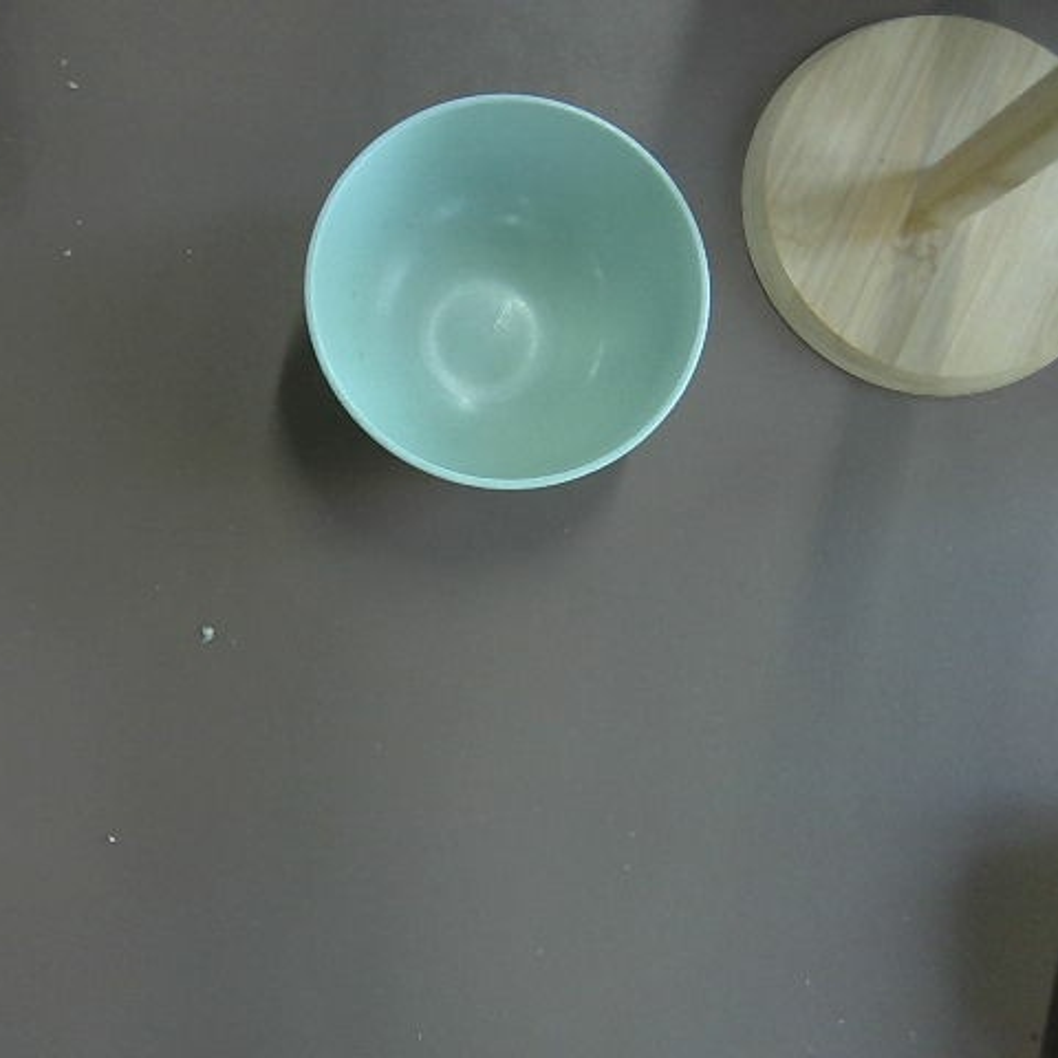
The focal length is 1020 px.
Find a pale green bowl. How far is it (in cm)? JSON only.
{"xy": [508, 292], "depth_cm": 38.4}
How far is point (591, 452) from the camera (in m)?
0.340
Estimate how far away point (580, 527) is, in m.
0.389
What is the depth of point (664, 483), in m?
0.391
